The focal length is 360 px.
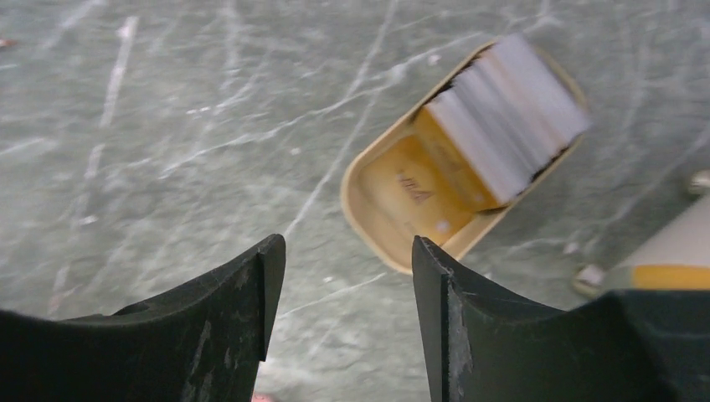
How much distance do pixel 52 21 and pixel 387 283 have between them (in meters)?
0.361

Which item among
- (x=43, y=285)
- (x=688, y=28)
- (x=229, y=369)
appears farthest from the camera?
(x=688, y=28)

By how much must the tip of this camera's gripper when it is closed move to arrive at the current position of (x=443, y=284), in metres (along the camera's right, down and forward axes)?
(0.026, 0.003, -0.057)

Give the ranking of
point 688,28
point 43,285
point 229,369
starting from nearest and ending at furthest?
1. point 229,369
2. point 43,285
3. point 688,28

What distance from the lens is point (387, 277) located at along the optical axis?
0.971ft

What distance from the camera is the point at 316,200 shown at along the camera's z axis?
300 mm

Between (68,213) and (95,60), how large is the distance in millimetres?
131

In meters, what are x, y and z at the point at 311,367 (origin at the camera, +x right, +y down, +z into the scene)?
(-0.040, 0.134, 0.290)

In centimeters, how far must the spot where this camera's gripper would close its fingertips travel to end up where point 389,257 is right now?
15.2

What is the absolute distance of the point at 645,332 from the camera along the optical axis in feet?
0.105

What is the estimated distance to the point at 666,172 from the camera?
30.6 centimetres

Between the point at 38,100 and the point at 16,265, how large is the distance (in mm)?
138

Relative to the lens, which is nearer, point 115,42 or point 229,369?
point 229,369

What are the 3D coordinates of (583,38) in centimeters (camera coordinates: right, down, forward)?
(19.4, -14.0, 31.3)

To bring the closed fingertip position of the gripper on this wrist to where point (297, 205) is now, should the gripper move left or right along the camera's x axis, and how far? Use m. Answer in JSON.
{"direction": "left", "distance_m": 0.047}

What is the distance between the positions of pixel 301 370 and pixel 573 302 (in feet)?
0.751

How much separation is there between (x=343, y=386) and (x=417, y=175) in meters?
0.179

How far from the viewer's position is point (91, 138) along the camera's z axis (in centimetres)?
30.1

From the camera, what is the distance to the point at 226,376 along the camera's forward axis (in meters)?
0.088

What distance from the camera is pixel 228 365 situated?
89 millimetres

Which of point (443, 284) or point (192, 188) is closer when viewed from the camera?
point (443, 284)

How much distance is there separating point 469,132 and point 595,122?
0.143 m

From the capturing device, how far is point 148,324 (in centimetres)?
6.1

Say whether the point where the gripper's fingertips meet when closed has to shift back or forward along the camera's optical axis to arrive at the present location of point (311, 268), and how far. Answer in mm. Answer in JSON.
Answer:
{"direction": "forward", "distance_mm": 146}

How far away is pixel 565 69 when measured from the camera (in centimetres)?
31.1

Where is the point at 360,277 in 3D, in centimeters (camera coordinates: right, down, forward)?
(-0.1, 6.4, 29.5)

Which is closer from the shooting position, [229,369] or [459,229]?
[229,369]
